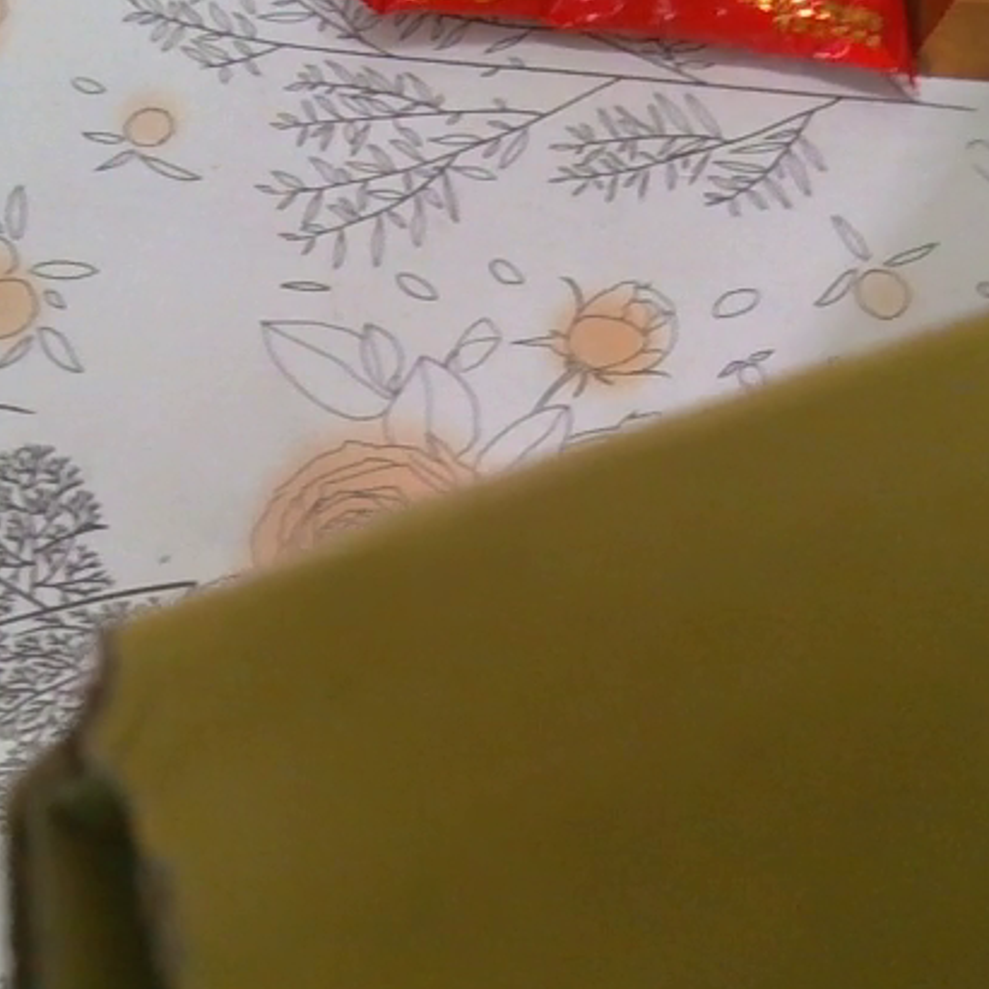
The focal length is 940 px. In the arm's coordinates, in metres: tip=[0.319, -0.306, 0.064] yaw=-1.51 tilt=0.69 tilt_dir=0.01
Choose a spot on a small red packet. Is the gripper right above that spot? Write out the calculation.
Small red packet: pixel (814, 6)
Going straight down, the gripper lands at: (423, 835)
Gap right in the image ≈ 0.068 m
Gap up in the image ≈ 0.136 m
Image right, in the arm's axes = (cos(yaw), sin(yaw)) = (cos(-1.51), sin(-1.51)) = (0.061, -0.998)
Image up, in the arm's axes = (-sin(yaw), cos(yaw)) = (0.998, 0.061)
Move = gap right · image right + gap up · image up = 0.068 · (0.061, -0.998) + 0.136 · (0.998, 0.061) = (0.140, -0.060) m
Goal = tip + move = (0.319, -0.306) + (0.140, -0.060) = (0.459, -0.366) m
Distance to move = √(0.140² + (-0.060)²) = 0.152 m
Lined up (within 0.02 m)? 0.152 ≥ 0.02, so no
